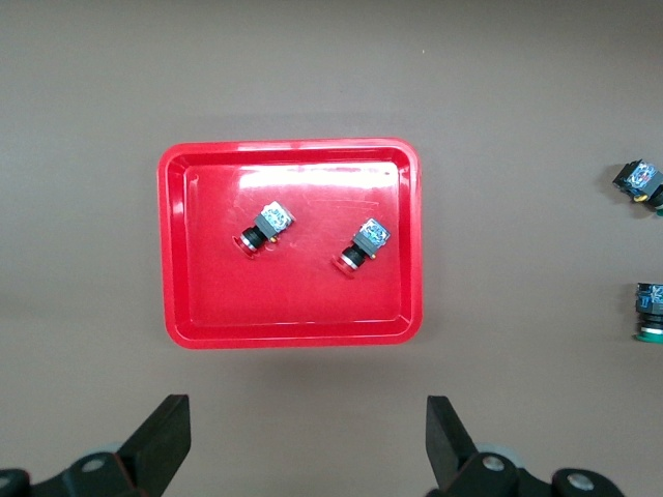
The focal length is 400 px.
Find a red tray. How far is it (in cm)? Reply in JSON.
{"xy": [207, 299], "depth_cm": 53.9}
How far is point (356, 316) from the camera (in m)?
0.54
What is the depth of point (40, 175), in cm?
52.9
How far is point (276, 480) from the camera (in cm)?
55.5
